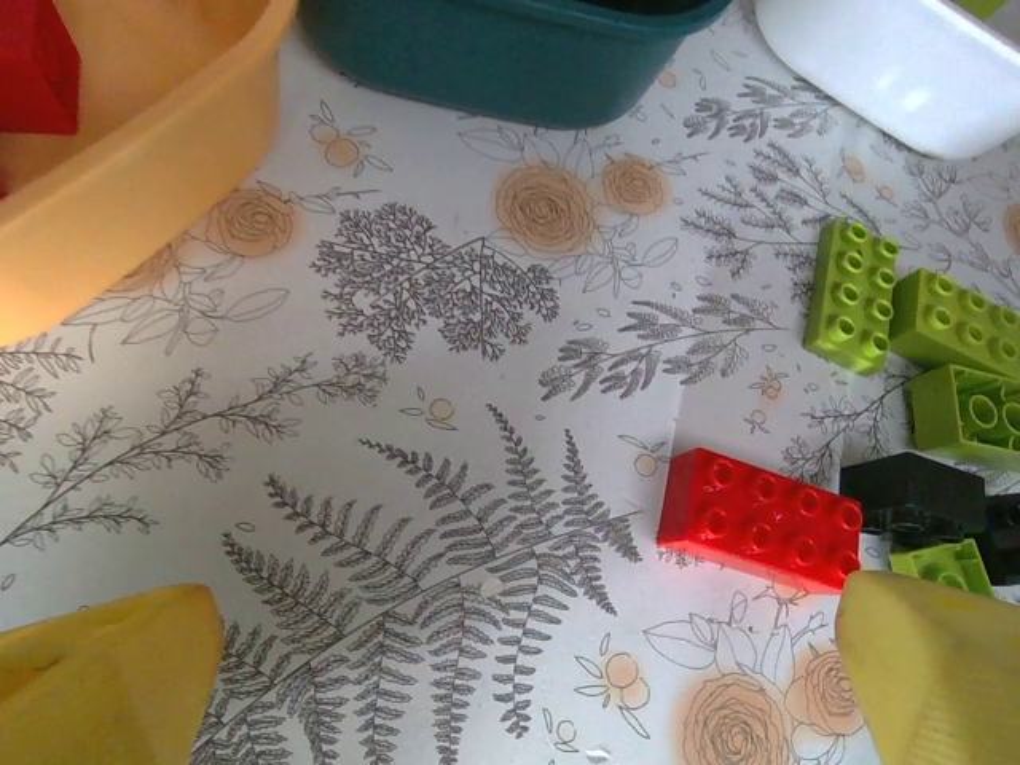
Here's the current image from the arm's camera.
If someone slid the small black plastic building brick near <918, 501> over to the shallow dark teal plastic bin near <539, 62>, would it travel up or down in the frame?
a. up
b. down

a

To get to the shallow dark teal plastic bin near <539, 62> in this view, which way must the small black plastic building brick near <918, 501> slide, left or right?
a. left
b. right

a

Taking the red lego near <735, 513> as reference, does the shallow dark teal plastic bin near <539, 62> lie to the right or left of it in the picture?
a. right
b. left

b

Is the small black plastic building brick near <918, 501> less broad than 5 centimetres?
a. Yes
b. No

a

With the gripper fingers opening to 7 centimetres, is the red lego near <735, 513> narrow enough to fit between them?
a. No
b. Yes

b

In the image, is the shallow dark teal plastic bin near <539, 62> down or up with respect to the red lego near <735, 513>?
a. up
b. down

a

